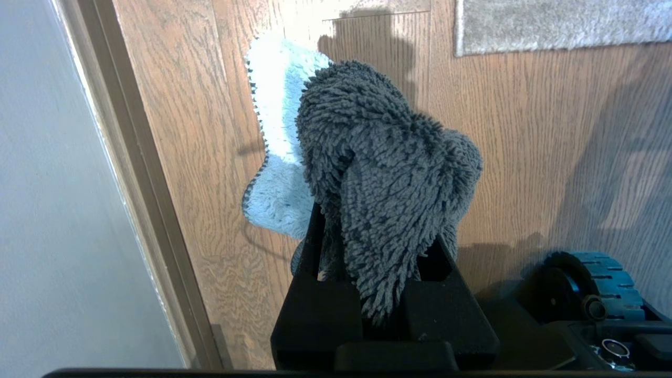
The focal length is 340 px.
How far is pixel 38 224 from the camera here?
12.10 inches

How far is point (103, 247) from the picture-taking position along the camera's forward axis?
389 millimetres

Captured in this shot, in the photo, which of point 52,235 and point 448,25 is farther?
point 448,25

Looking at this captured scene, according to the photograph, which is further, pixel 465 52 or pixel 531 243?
pixel 531 243

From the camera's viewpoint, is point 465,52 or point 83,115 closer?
point 83,115

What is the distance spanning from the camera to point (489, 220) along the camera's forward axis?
51.0cm

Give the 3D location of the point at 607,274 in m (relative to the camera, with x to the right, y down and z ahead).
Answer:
(0.341, 0.099, 0.427)

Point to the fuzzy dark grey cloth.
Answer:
[388,157]

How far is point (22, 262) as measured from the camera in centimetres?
29.2

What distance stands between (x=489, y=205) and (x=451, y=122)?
0.461ft

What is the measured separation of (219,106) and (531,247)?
50.2 cm

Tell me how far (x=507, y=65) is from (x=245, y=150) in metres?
0.355

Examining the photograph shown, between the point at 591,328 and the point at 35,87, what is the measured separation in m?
0.597

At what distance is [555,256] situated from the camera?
19.84 inches

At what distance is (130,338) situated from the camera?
16.74 inches

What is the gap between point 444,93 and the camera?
436mm

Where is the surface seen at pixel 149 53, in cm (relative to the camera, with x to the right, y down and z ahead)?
(-23.0, -17.4, 42.0)

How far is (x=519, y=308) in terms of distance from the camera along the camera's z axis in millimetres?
491
